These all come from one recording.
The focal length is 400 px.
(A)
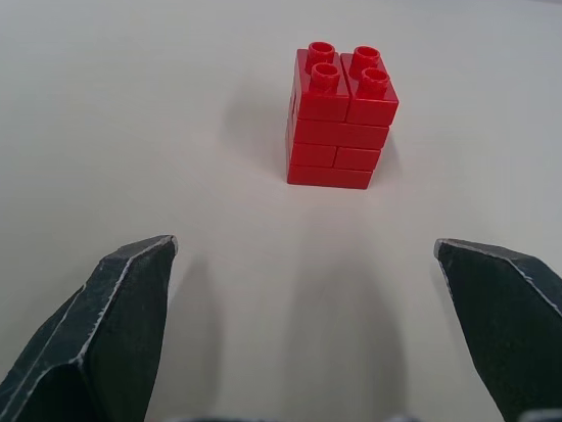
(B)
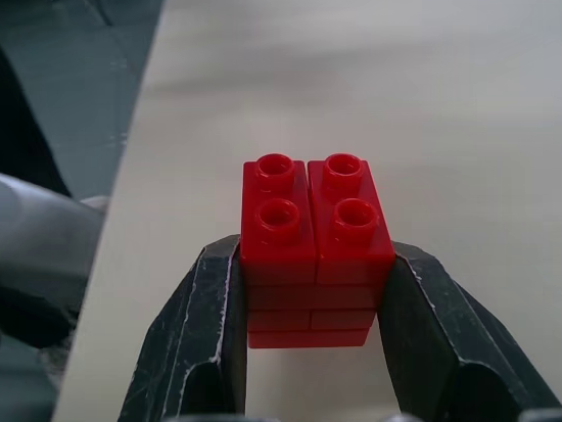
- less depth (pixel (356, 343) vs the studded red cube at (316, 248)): studded red cube at (316, 248)
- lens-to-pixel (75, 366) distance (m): 0.119
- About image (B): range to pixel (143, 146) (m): 0.182
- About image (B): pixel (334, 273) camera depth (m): 0.080
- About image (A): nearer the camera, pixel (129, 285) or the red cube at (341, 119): pixel (129, 285)
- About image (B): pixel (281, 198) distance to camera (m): 0.082
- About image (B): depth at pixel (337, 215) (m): 0.079
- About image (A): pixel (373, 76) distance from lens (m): 0.132
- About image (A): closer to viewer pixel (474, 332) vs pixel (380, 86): pixel (474, 332)
